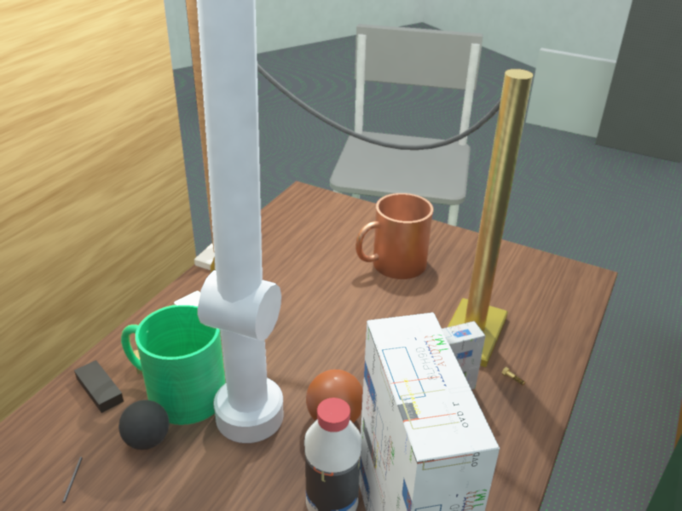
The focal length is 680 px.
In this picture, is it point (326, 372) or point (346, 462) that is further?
point (326, 372)

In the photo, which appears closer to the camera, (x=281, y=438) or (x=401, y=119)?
(x=281, y=438)

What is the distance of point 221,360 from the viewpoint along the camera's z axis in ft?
2.551

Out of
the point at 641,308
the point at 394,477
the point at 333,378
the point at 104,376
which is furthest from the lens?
the point at 641,308

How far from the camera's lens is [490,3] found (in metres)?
4.582

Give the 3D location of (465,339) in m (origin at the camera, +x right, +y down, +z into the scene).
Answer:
(0.143, 0.096, 0.777)

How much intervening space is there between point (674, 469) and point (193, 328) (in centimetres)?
81.4

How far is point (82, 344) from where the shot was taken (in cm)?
127.0

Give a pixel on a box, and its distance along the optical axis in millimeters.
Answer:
(420,423), 498 millimeters

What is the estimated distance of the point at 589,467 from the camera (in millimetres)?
1854

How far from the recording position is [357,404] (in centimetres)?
74.9

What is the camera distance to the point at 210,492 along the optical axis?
70.6 centimetres

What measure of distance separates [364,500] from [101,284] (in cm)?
76.8

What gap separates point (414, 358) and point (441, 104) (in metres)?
3.520

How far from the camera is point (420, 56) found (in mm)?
2292

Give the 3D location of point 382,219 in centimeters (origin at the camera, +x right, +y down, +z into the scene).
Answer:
(5.9, -5.2, 97.1)

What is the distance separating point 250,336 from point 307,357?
21.4 cm

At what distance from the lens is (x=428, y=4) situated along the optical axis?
5097 millimetres
